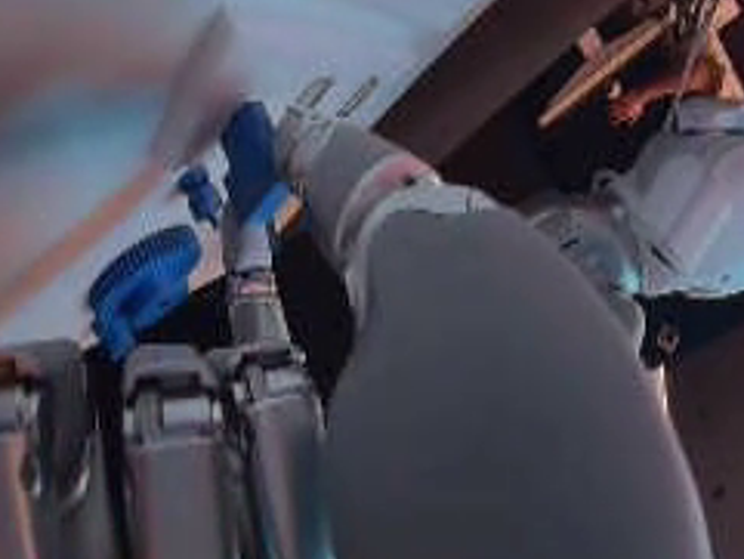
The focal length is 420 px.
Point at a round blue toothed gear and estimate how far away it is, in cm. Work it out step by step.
Location: (146, 282)
Edges: (97, 327), (194, 236)
Size in the image = √((194 − 97)² + (327 − 236)²) = 133 px
True size ≈ 6.3 cm
Depth = focal length × true size ÷ size in the image = 420 × 6.3 ÷ 133 = 19.9 cm
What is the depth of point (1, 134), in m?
0.070
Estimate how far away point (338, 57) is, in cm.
14.3
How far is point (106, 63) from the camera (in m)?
0.079
